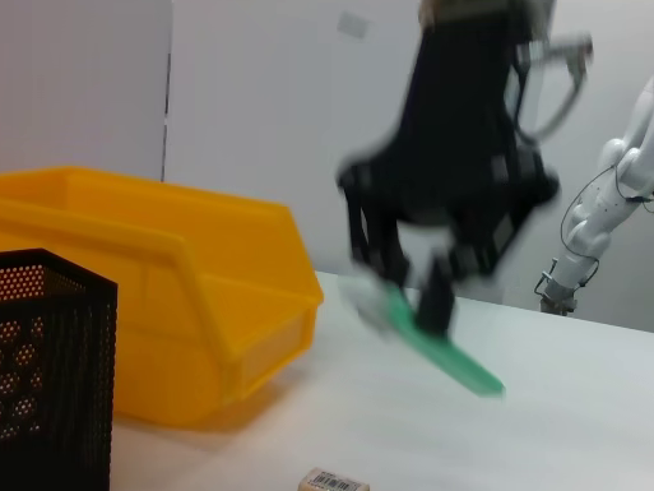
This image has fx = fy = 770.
The picture puts point [182, 86] at a depth of 859 millimetres.
The camera sees point [316, 441] at a depth of 462 millimetres.
Measured from the camera, point [583, 242] is 1875 millimetres away.
